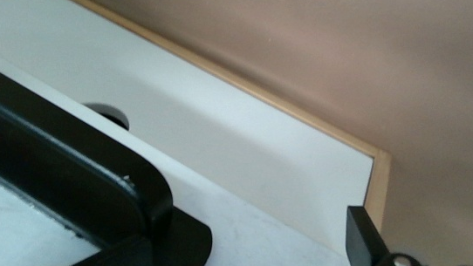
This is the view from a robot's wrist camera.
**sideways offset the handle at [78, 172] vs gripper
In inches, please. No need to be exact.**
3 inches left

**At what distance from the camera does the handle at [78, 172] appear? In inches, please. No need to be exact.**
around 5 inches

